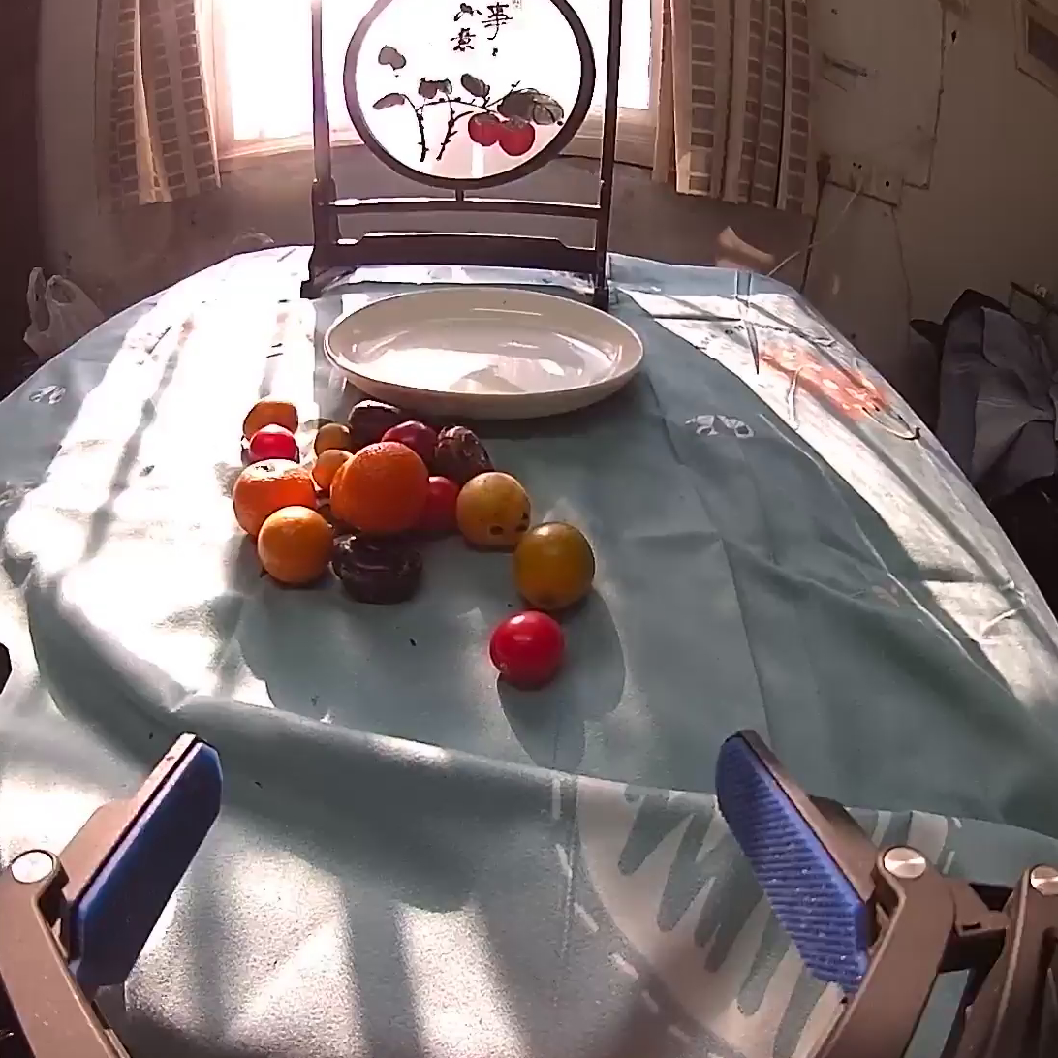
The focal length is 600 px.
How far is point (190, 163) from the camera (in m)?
1.033
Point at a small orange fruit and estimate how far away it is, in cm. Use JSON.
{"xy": [293, 538], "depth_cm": 27.4}
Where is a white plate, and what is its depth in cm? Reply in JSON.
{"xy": [443, 350], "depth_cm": 49.3}
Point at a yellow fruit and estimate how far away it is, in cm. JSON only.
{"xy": [551, 564], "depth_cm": 26.1}
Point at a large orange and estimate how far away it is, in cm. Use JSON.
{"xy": [379, 490], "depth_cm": 27.1}
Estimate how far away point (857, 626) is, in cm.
24.5
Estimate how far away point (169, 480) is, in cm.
36.2
